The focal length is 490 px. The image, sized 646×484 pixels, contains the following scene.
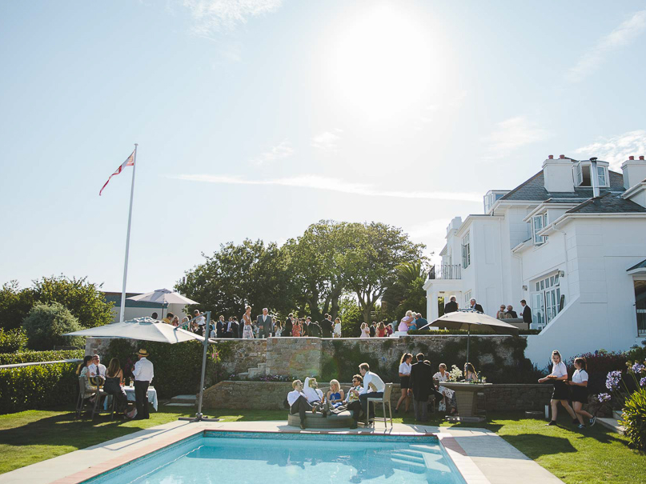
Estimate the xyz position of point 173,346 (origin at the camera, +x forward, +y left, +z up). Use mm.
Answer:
(18122, 5383, -3755)

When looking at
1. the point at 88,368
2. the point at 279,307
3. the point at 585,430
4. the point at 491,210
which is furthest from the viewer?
the point at 279,307

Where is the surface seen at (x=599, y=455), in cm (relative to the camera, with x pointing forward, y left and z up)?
(845, -484, -374)

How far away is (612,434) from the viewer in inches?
405

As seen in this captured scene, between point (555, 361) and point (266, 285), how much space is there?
29.0 m

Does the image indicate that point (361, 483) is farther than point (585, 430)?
No

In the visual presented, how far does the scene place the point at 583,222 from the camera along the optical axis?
1777 centimetres

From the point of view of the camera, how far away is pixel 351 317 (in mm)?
50563

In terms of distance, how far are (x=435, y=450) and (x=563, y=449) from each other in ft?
8.05

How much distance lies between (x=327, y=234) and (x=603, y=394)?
116ft

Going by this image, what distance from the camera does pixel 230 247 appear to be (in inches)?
1574

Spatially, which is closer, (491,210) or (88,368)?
(88,368)

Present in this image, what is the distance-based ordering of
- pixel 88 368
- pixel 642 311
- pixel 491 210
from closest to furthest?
pixel 88 368 → pixel 642 311 → pixel 491 210

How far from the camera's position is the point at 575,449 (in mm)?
9102

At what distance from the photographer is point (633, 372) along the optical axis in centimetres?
1118

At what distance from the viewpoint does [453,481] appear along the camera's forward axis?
25.9 feet

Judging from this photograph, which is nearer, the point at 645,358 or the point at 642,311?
the point at 645,358

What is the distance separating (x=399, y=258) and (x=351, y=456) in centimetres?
3944

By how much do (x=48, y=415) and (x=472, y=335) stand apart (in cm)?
1332

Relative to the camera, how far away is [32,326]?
27793 millimetres

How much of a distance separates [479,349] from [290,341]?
6.72 m

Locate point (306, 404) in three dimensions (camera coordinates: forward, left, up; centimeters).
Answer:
(1218, 39, -399)

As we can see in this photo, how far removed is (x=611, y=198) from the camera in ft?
62.9
